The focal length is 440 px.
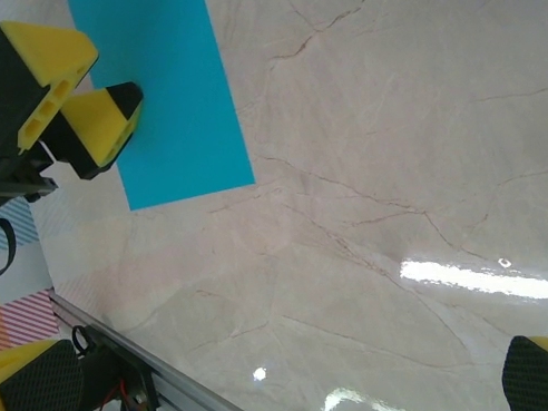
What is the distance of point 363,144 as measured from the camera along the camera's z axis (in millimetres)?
183

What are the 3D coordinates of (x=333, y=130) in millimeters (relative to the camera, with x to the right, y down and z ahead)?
(26, -33, 193)

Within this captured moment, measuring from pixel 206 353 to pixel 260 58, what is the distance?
24.3 cm

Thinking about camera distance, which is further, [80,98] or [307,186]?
[80,98]

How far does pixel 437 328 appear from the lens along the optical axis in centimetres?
18.1

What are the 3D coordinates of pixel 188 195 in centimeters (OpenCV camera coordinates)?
(-6.0, -0.7, 30.8)

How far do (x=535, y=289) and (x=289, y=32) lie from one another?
0.471ft

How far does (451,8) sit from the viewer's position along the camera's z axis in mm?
140

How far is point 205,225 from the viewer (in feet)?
0.989

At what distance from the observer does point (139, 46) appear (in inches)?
11.92

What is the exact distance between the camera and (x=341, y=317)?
0.224m

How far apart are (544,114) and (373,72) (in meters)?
0.064

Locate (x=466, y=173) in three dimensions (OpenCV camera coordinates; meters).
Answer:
(0.068, -0.011, 0.153)

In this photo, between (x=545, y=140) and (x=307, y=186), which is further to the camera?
(x=307, y=186)

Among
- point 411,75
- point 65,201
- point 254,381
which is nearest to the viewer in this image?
point 411,75

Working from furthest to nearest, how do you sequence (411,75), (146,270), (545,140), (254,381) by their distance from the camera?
(146,270)
(254,381)
(411,75)
(545,140)

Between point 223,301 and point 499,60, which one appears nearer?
point 499,60

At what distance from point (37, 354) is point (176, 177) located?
0.237m

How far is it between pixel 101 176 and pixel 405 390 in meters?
0.342

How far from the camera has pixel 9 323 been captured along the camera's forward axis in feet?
2.458

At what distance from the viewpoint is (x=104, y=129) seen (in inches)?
12.38

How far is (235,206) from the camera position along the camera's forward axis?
0.267 m

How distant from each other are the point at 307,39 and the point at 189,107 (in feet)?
0.362
